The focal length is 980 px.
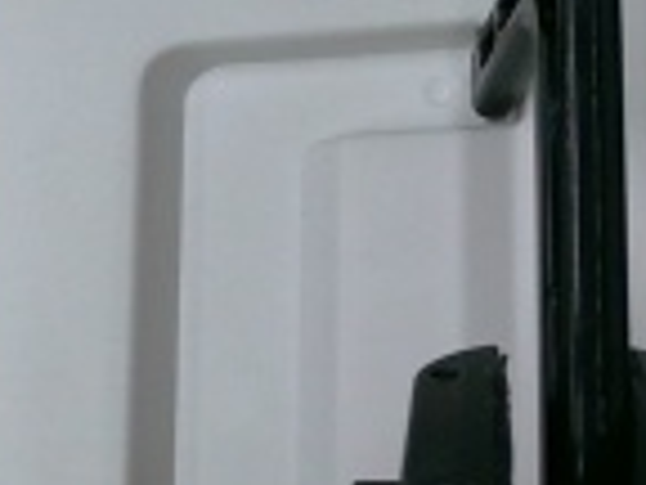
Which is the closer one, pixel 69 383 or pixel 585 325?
pixel 585 325

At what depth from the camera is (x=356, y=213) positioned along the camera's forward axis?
0.159m

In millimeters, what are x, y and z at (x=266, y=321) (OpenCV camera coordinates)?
(-8, 13, 158)

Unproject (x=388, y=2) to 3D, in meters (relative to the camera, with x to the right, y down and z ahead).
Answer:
(0.011, -0.038, 0.161)

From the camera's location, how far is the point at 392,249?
155 millimetres

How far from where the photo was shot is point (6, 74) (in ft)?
0.568

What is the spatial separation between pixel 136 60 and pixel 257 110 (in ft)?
0.068

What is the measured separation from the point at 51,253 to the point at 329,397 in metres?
0.050

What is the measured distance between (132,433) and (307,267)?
37mm

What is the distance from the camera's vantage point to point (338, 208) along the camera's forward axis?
161 millimetres

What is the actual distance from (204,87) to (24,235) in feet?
0.125

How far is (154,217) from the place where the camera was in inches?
6.48

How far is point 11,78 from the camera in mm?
173

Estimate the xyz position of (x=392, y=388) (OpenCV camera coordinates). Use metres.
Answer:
(0.011, 0.022, 0.148)

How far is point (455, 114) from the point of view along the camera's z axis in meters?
0.158

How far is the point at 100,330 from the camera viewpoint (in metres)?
0.156

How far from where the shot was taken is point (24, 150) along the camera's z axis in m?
0.168

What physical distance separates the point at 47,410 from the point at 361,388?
0.157 ft

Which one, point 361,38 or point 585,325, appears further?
point 361,38

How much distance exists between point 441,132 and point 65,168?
6.1 cm
